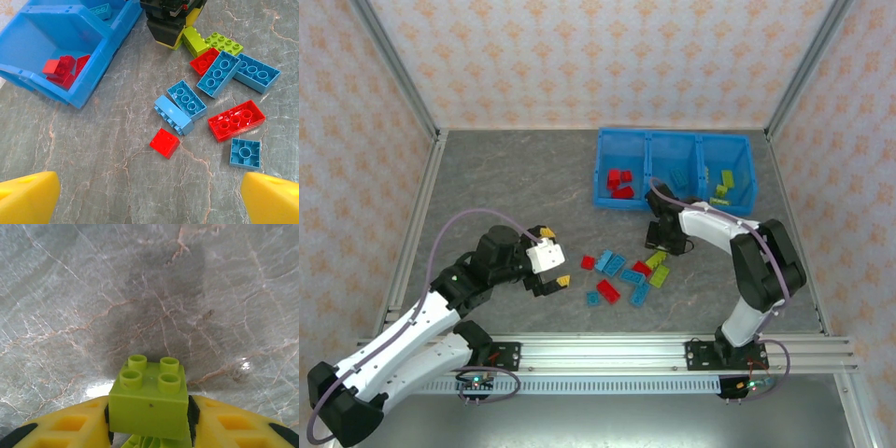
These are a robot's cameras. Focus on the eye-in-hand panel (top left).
Prompt: Range to the light blue two-by-two at pixel (245, 153)? Roughly is fine. Reply in plain English.
Response: Looks like 23 centimeters.

Prompt: How wide do my fingers need to spread to hold the small red square at pixel (164, 143)? Roughly is fine. Reply in plain English.
Response: Around 3 centimeters, I'd say.

Prompt: How far from the camera would you say the red two-by-four at pixel (236, 120) is? Roughly is fine. Reply in plain English.
Response: Depth: 25 centimeters.

Prompt: Camera distance of the small red square at pixel (164, 143)? Roughly is fine. Reply in plain English.
Response: Somewhere near 26 centimeters.

